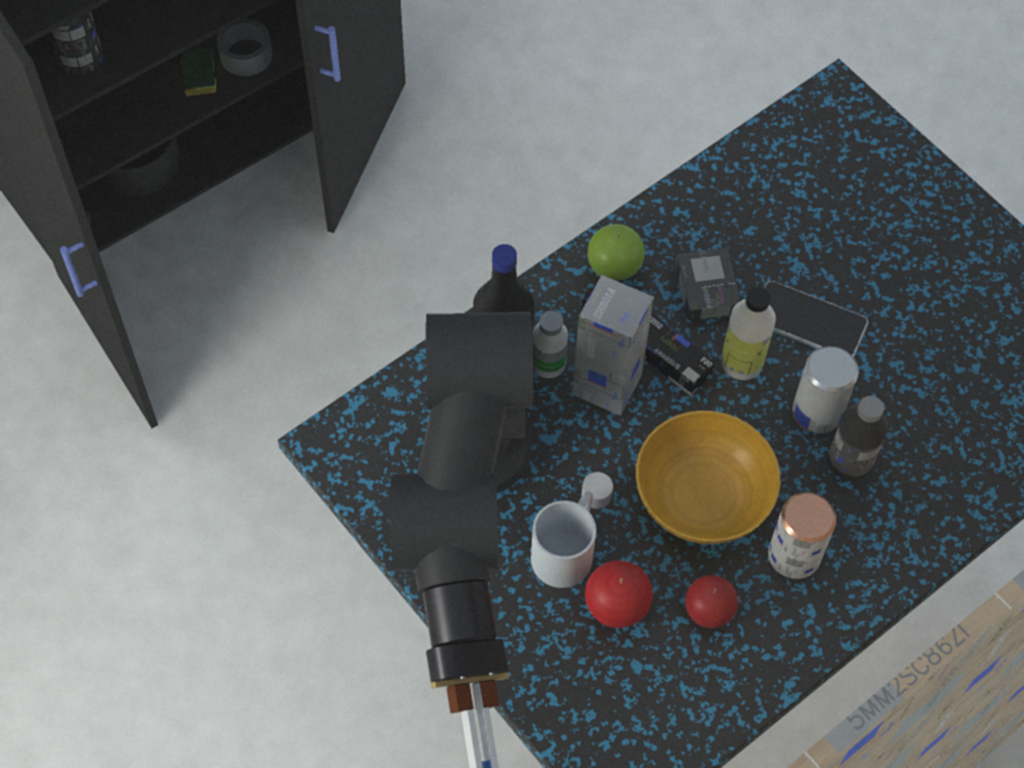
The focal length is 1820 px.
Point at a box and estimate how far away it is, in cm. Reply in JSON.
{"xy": [707, 283], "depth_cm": 245.5}
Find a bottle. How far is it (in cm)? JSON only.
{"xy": [550, 345], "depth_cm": 234.3}
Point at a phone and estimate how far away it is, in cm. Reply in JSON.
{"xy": [814, 319], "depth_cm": 245.3}
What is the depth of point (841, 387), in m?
2.275
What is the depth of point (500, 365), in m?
1.920
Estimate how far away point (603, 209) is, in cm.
356.3
